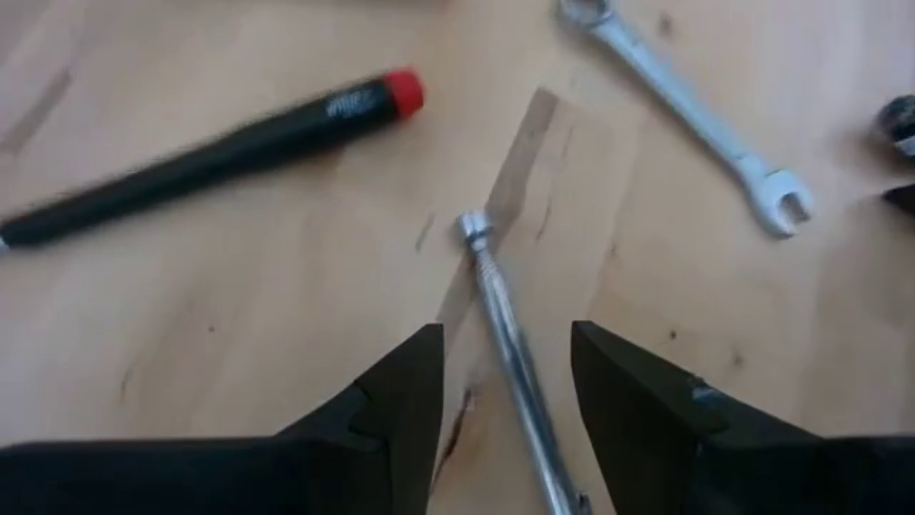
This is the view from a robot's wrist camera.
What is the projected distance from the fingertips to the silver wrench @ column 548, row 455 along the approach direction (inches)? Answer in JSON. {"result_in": 0.3}
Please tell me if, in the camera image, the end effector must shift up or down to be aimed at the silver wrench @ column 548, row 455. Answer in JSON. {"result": "down"}
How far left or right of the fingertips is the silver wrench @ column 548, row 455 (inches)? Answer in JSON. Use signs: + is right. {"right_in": 0.6}
